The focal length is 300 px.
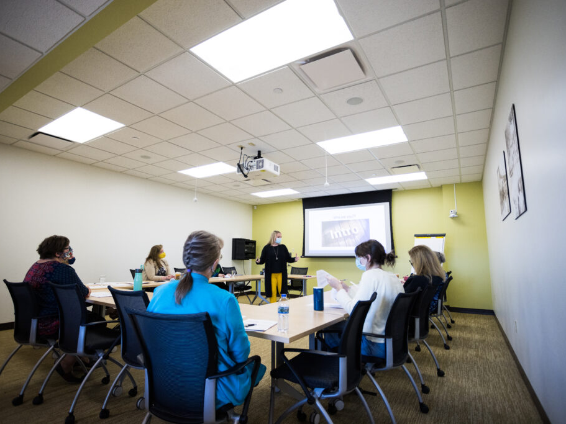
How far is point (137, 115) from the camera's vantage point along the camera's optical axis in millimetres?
3830

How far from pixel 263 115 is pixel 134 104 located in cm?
154

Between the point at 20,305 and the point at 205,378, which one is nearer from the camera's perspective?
the point at 205,378

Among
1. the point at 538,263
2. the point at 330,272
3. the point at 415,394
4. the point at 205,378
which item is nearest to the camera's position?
the point at 205,378

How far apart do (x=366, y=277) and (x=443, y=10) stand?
2.05 meters

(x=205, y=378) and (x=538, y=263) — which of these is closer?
(x=205, y=378)

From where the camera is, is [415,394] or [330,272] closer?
[415,394]

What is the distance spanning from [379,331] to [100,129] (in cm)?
441

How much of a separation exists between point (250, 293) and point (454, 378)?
717 centimetres

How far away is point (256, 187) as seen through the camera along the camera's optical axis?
7.78 meters

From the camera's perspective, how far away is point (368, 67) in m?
2.89

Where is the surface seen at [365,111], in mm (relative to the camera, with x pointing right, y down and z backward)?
(1019, -1245, -3751)

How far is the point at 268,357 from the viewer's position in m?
3.50

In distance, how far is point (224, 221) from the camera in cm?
924

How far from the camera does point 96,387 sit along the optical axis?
268 centimetres

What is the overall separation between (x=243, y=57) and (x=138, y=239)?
549cm

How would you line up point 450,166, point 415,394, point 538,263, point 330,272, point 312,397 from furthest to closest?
point 330,272, point 450,166, point 415,394, point 538,263, point 312,397

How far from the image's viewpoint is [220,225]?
9.08 meters

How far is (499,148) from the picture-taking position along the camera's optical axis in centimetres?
347

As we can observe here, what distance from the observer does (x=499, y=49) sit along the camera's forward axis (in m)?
2.62

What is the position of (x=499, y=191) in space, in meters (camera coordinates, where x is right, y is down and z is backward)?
(2.72, -0.26, -3.83)

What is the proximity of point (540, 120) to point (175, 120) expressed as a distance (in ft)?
12.2

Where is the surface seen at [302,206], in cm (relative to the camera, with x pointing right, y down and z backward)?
(59, -17, -938)
